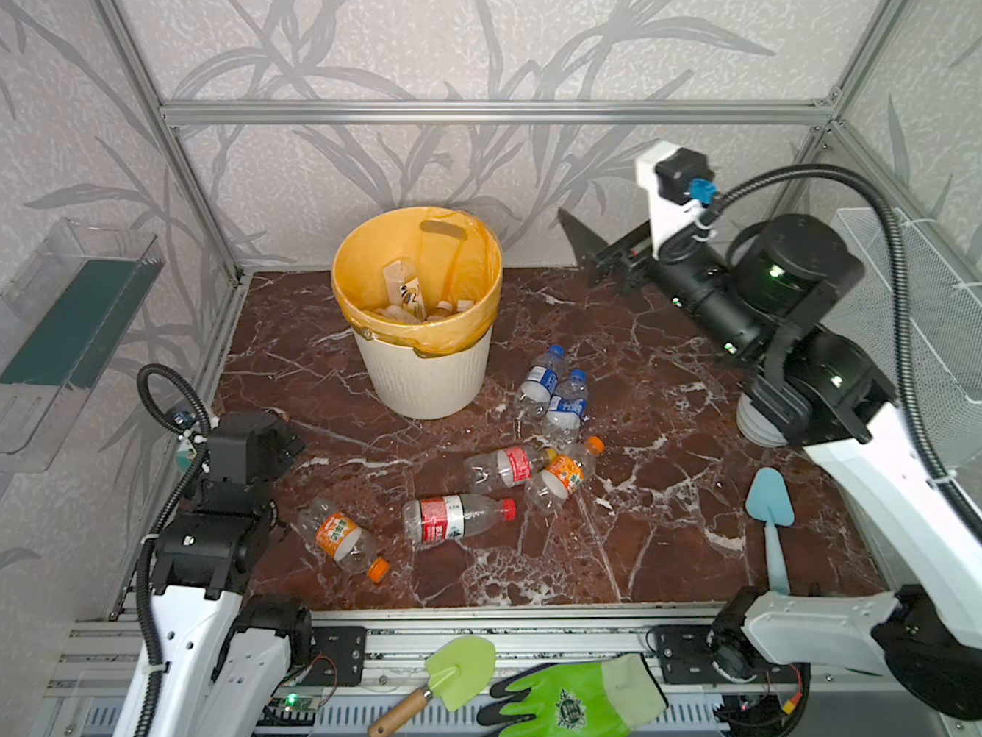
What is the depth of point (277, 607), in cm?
67.2
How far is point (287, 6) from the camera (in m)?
0.84
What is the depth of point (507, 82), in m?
0.95
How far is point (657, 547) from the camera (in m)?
0.85
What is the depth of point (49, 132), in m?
0.74
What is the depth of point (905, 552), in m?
0.41
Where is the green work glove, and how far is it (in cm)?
(575, 709), 69.6 cm
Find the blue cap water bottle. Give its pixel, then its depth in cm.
(541, 383), 97.4 cm
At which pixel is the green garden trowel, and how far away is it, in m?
(459, 668), 0.732 m
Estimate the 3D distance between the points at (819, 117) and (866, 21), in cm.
15.3
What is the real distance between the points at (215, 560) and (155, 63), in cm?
82.4
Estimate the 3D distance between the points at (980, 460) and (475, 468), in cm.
67.2
